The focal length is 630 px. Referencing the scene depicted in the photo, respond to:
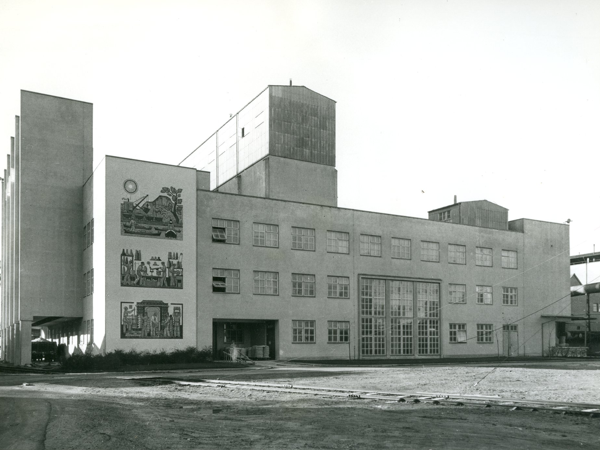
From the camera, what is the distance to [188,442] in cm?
937

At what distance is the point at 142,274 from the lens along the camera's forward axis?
36010mm

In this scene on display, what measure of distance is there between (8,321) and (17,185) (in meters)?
11.6

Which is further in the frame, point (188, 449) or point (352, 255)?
point (352, 255)

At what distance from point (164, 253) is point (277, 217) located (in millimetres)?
8647

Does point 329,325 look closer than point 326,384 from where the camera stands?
No

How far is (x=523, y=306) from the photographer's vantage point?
52643mm

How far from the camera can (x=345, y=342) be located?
44.0 m

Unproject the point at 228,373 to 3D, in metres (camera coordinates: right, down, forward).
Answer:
(-3.11, 6.44, 27.29)

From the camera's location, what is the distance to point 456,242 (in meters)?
50.0

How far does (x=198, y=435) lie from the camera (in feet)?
32.5

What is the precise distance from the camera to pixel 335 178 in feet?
155

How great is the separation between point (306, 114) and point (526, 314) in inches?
987

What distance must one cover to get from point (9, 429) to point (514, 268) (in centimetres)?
4782

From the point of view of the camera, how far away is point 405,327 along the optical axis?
47611 millimetres

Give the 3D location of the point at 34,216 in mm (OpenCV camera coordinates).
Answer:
(-16340, -532, 38591)

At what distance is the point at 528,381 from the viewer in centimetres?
2117

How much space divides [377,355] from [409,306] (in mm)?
4854

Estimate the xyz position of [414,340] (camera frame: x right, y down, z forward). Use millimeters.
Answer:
(8671, 8745, 47553)

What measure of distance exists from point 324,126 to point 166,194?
14625 millimetres

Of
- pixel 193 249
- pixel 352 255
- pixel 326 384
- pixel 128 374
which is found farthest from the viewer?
pixel 352 255

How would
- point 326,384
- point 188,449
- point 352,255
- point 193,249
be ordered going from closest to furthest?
point 188,449, point 326,384, point 193,249, point 352,255

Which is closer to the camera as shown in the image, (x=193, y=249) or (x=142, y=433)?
(x=142, y=433)
